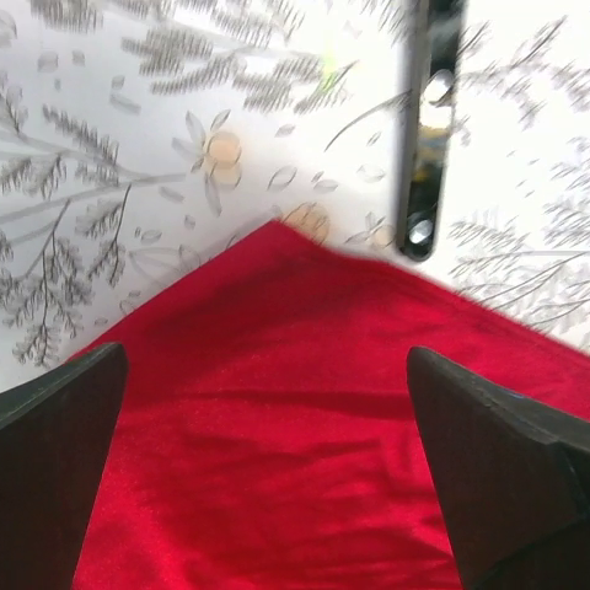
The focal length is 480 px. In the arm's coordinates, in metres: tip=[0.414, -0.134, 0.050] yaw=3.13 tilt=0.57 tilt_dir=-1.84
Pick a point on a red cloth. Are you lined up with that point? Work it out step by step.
Red cloth: pixel (267, 466)
Going straight down, the gripper lands at: (252, 319)
Error right in the picture ≈ 0.006 m
Error up in the picture ≈ -0.069 m
Picture right, in the arm's axes = (cos(yaw), sin(yaw)) = (cos(3.13), sin(3.13)) = (-1.000, 0.012)
Picture up, in the arm's axes = (-sin(yaw), cos(yaw)) = (-0.012, -1.000)
Move = error right × picture right + error up × picture up = 0.006 × (-1.000, 0.012) + (-0.069) × (-0.012, -1.000) = (-0.005, 0.069) m
Target = tip + move = (0.414, -0.134) + (-0.005, 0.069) = (0.409, -0.065) m
Length of the move = √((-0.005)² + 0.069²) = 0.069 m
Lined up (within 0.02 m)? 0.069 ≥ 0.02, so no
